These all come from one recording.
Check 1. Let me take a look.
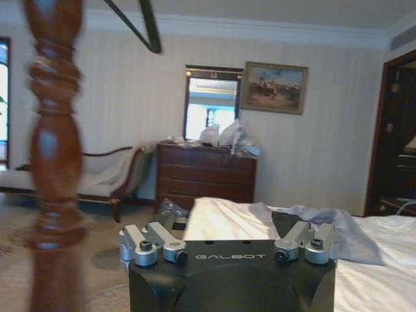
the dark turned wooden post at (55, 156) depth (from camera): 38cm
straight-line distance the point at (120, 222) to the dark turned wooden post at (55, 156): 257cm
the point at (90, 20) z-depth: 330cm
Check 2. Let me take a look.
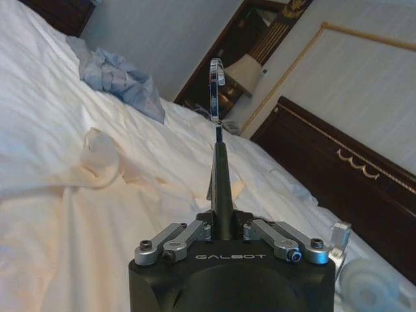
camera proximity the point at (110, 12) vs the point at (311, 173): The point at (311, 173)
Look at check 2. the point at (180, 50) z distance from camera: 359cm
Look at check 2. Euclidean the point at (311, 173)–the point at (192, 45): 256cm
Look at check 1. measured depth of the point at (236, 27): 327cm
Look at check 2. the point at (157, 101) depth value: 124cm
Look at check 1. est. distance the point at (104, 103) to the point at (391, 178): 375cm
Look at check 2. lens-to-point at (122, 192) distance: 46cm
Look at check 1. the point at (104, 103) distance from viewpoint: 339cm
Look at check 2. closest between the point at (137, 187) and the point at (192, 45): The point at (137, 187)
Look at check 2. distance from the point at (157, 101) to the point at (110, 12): 242cm
